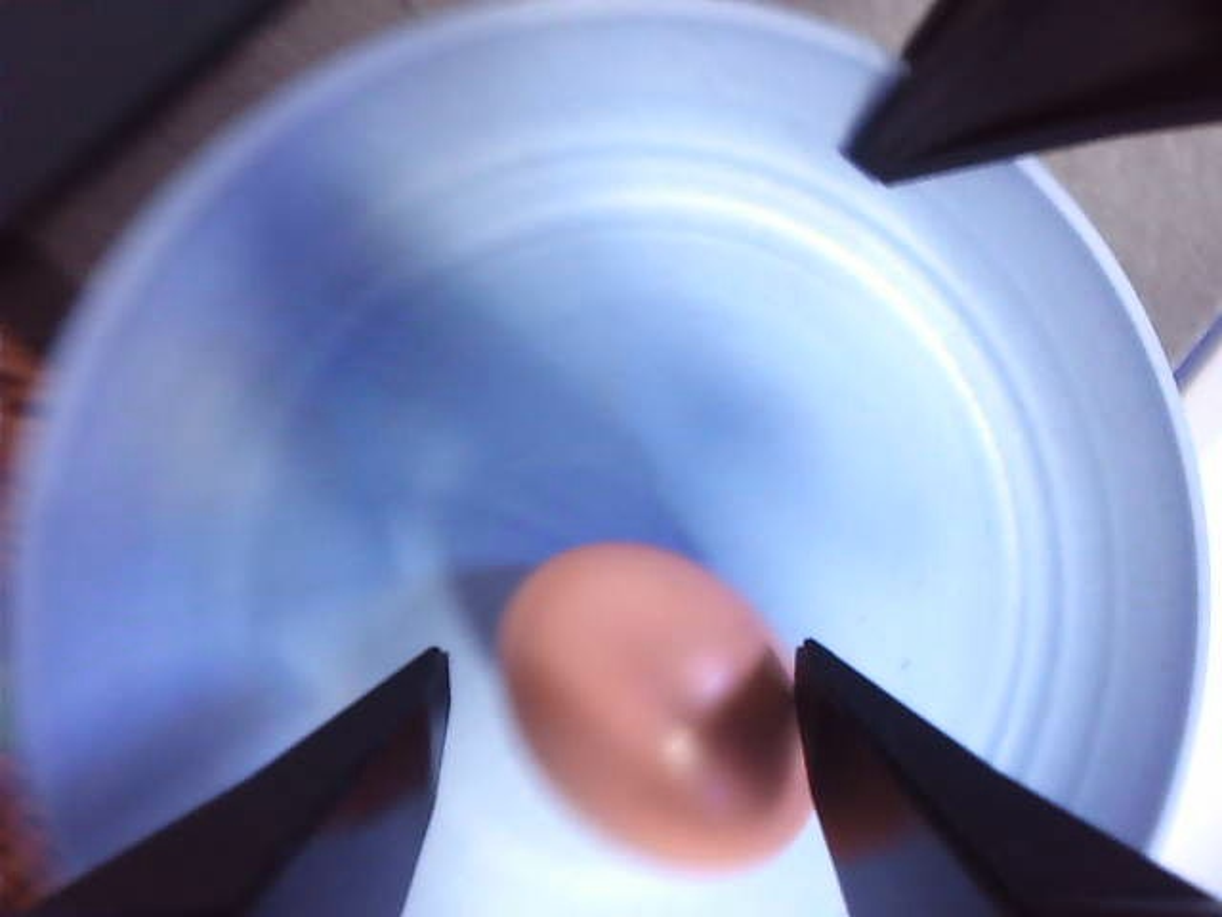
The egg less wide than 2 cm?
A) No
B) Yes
A) No
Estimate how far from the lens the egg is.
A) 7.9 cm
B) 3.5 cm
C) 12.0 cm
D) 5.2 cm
C) 12.0 cm
